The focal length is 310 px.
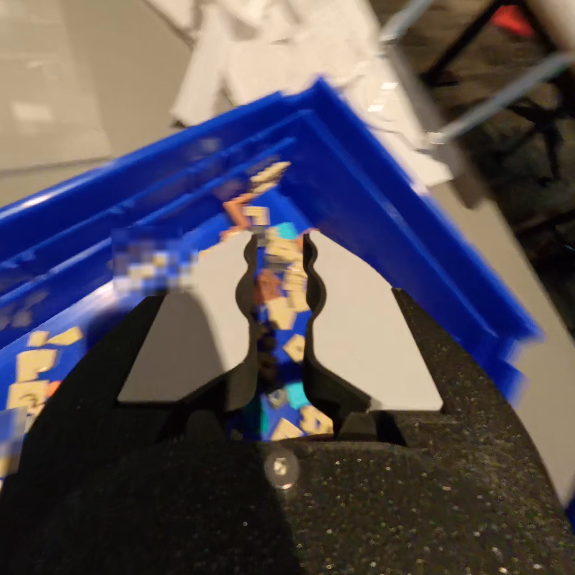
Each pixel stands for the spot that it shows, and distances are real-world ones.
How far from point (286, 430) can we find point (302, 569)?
0.618 ft

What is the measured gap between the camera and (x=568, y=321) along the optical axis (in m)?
1.623

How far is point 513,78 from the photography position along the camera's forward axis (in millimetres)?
2079

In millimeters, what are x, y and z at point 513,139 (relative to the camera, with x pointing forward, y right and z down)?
(1868, 1424, -945)

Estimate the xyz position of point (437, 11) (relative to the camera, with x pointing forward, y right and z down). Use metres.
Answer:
(1.966, 1.050, -1.939)

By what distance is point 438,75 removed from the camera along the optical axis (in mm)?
1657

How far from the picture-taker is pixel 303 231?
26.4 cm

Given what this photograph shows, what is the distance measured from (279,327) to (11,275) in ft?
0.518

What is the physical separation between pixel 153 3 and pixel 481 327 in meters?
0.396

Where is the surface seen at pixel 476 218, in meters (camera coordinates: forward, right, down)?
(0.358, 0.222, -0.083)

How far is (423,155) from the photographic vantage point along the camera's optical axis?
0.344m

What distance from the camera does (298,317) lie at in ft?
0.800

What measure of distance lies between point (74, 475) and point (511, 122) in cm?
263.1

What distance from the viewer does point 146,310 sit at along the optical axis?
0.278 ft

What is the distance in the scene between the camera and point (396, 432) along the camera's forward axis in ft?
0.209

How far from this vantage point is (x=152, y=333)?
0.258ft

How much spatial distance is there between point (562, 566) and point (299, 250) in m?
0.220

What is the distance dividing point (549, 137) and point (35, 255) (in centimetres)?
245.7
